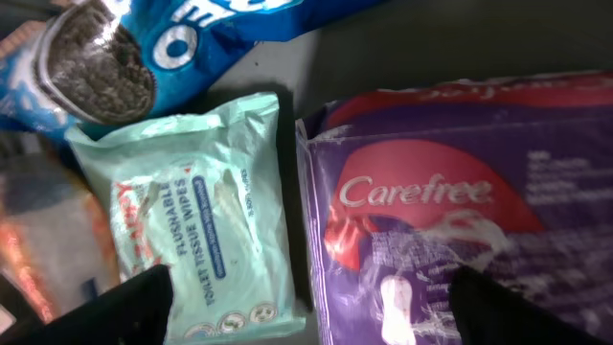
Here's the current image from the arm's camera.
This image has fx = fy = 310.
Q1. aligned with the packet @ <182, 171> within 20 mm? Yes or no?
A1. No.

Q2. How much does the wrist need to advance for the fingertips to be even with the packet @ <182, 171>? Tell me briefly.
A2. 39 mm in the pointing direction.

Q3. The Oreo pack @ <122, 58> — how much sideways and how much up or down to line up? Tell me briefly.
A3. Go 61 mm to the left and 61 mm up.

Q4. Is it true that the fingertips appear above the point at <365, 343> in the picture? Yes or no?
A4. Yes.

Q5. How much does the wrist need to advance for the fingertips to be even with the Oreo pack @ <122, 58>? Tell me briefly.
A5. Approximately 38 mm.

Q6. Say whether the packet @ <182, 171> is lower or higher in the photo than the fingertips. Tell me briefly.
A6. In the photo, the packet @ <182, 171> appears higher than the fingertips.

